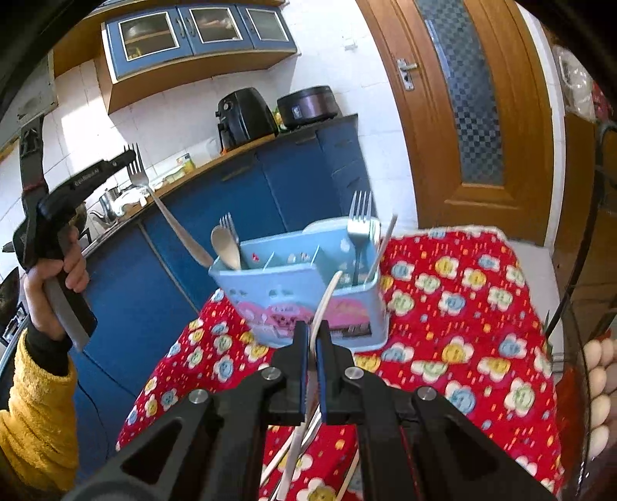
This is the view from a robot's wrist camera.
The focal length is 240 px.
Operator: How far is point [352, 137] from where the picture was taken?
Robot: 121.3 cm
Operator: How far is point [118, 341] from where the picture was taken?
Robot: 49.7 cm
Operator: How far is point [130, 406] from where the picture was taken?
Robot: 51.5 cm
Operator: How far is point [314, 84] from where the picture was taken?
Robot: 115.6 cm
Operator: How far is point [332, 210] from where the picture was taken?
Robot: 117.2 cm
